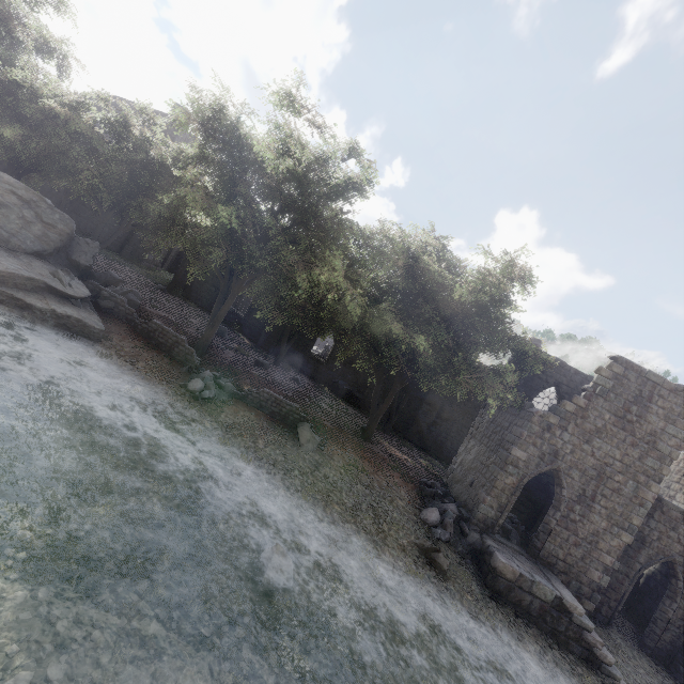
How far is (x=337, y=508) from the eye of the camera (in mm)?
12070

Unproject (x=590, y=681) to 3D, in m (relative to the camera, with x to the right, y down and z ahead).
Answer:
(8.31, 11.35, 11.44)

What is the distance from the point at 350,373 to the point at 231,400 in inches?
637

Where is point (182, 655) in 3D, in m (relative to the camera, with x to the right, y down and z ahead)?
(-2.79, 5.48, 5.97)

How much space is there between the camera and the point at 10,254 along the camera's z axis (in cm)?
1258

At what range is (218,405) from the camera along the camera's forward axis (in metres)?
13.5

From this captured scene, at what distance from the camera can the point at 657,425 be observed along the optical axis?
48.7 feet

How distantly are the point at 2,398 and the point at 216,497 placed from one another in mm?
5981

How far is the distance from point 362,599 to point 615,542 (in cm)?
1259

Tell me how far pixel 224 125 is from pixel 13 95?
33.9 ft

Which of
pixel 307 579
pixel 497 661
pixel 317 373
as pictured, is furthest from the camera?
pixel 317 373

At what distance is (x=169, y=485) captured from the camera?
9094mm

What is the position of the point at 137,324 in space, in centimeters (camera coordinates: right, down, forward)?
(-900, -78, 1503)

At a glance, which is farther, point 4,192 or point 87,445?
point 4,192

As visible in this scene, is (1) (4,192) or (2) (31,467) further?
(1) (4,192)

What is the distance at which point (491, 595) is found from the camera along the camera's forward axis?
41.6 feet

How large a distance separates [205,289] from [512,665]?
30244mm

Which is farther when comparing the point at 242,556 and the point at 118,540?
the point at 242,556

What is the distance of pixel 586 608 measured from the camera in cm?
1464

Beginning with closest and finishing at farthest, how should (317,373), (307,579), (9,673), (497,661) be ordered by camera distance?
(9,673) → (307,579) → (497,661) → (317,373)

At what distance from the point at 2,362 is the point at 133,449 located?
13.4ft

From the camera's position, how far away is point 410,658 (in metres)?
8.41

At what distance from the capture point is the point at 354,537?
11.3 metres
